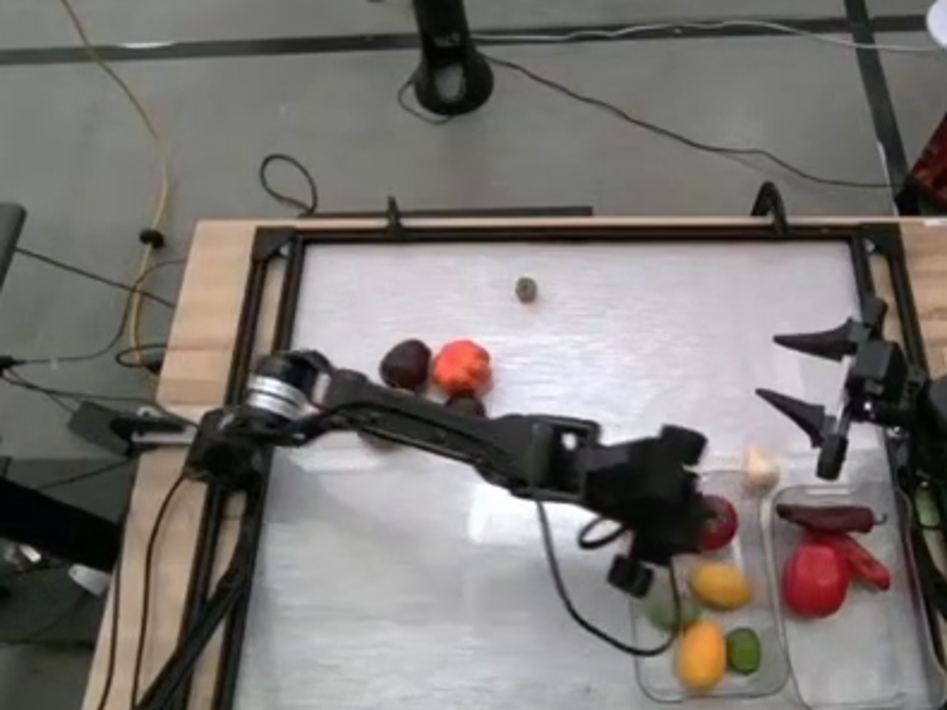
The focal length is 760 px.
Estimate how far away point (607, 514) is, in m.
0.778
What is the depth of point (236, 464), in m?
0.895
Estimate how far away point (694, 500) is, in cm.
75.1
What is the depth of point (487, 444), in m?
0.713
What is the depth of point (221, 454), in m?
0.882
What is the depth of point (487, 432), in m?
0.717
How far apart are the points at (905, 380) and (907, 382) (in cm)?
0.7
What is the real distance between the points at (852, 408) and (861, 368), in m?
0.067
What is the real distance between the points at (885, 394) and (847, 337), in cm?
9.9
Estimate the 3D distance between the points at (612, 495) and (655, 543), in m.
0.118
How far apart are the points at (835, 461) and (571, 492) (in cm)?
24.4
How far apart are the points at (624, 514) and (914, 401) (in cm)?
29.6
